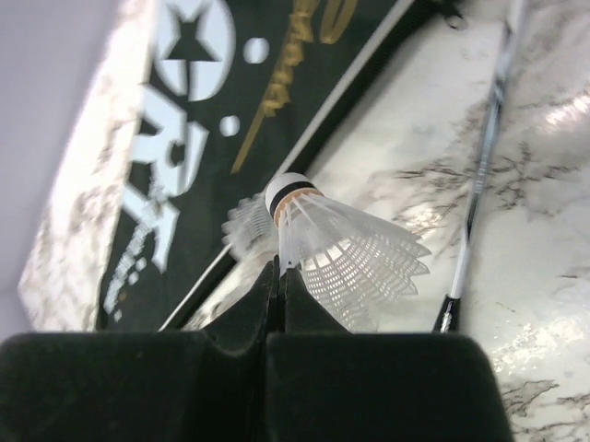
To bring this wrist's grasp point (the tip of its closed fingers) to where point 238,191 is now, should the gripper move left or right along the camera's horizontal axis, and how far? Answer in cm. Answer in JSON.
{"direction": "left", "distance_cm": 4.4}

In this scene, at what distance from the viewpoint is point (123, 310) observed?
0.457 meters

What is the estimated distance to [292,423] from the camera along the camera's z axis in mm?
30

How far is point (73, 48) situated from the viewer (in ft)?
1.367

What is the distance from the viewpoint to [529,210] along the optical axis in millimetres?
200

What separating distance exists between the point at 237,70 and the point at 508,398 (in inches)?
11.71

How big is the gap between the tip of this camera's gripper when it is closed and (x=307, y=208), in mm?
29

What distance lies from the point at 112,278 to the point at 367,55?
409 millimetres

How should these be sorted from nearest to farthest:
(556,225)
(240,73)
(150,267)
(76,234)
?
(556,225)
(240,73)
(150,267)
(76,234)

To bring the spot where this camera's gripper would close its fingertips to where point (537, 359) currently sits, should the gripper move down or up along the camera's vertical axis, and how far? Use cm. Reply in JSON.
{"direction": "down", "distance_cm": 6.0}

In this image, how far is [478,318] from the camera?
8.85 inches

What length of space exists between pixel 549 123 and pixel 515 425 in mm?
182

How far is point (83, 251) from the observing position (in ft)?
1.800

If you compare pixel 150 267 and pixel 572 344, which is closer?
pixel 572 344

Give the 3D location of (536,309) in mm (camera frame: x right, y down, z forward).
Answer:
(137, 50, 206)

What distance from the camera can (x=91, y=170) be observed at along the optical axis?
494mm

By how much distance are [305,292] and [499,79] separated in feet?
0.556

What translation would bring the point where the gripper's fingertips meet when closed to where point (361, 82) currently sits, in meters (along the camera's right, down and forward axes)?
(0.045, -0.105, 0.069)

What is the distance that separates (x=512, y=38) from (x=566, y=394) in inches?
7.84

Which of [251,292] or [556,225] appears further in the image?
[556,225]

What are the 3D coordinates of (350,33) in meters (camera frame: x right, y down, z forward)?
(0.032, -0.112, 0.213)

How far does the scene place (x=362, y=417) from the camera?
30 mm

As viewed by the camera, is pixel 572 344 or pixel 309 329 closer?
pixel 309 329

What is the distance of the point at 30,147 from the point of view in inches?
19.80

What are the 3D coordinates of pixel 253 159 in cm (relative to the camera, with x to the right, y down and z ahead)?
(-3.4, -5.0, 28.6)

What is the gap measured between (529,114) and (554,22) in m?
0.045

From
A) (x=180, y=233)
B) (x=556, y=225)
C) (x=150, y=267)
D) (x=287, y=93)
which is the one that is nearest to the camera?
(x=556, y=225)
